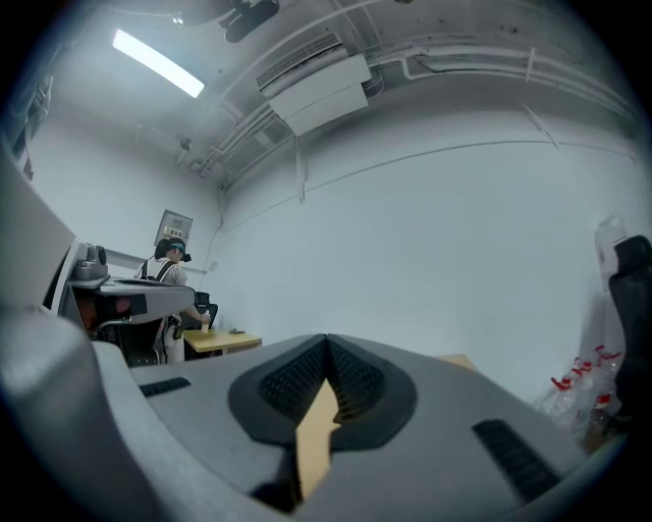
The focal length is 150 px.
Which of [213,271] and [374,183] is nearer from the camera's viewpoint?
[374,183]

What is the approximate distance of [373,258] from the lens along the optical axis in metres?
0.87

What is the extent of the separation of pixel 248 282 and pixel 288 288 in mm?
529

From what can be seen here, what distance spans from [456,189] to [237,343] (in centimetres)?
177.8

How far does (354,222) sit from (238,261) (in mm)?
1275

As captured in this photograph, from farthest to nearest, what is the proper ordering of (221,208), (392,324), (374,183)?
(221,208)
(374,183)
(392,324)

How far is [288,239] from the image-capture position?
4.041 feet

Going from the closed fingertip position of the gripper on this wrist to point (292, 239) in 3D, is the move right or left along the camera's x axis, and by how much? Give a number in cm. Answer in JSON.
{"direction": "left", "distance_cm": 27.9}

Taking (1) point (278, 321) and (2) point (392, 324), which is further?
(1) point (278, 321)

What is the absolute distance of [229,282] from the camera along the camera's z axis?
5.000 feet

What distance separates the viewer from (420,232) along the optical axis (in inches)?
30.50

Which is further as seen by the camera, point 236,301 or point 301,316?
point 236,301

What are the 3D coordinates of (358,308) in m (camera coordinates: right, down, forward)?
(0.166, 0.275, 0.843)

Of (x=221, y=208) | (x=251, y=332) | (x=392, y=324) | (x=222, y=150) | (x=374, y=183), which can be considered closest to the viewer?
(x=392, y=324)

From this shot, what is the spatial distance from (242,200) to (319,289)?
5.472ft

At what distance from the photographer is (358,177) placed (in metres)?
1.06

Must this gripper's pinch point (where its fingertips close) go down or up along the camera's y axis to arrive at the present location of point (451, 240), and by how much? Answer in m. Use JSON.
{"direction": "up", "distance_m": 0.156}

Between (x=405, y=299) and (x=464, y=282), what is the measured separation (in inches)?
12.08

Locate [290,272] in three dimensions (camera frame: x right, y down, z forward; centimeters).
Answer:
(-28.3, 9.8, 113.8)

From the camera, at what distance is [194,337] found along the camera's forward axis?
870 millimetres

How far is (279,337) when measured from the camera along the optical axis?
3.443 feet

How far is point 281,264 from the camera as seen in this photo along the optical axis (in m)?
1.20

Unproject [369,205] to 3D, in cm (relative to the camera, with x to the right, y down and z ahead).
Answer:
(26.6, -35.5, 96.4)

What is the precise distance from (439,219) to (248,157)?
2389 millimetres

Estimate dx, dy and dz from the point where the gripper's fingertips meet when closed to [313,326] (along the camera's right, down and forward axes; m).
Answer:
(-0.092, 0.379, 0.839)

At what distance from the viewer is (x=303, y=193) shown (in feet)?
4.23

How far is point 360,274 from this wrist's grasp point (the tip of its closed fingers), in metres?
0.80
